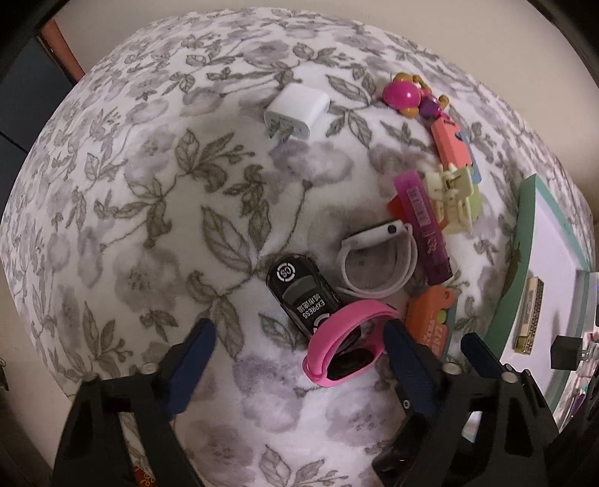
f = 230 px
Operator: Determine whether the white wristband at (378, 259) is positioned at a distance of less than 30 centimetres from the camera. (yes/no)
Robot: Yes.
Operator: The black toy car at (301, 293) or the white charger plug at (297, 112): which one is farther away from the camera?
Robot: The white charger plug.
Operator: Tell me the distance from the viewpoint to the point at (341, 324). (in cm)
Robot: ~11.6 centimetres.
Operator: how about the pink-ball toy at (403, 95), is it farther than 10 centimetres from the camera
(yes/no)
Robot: Yes.
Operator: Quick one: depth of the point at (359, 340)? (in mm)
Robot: ~149 millimetres.
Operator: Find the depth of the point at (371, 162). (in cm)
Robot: ~18.2 centimetres.
